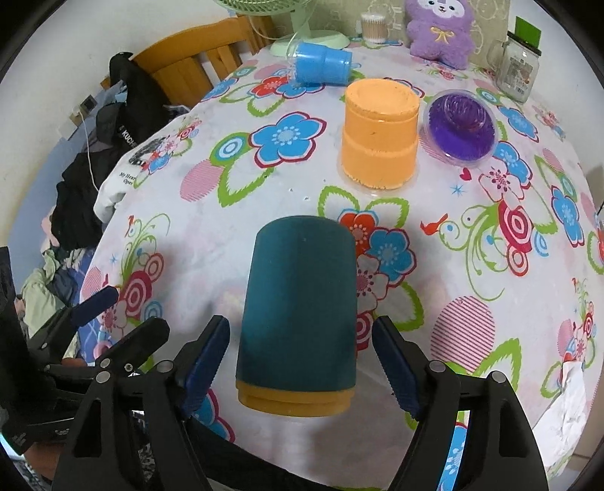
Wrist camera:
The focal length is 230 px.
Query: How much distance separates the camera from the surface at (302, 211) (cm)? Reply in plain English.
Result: It's 19.4 cm away.
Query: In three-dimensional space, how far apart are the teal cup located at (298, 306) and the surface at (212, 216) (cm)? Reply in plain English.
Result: About 14.8 cm, straight-line.
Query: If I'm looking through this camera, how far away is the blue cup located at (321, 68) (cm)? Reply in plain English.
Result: Maybe 22.6 cm.
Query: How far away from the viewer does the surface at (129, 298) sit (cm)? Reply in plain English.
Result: Close to 19.9 cm.
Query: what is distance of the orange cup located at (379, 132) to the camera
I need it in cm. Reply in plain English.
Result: The depth is 13.2 cm.
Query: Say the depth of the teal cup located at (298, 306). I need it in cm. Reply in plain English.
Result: Looks like 10.7 cm.
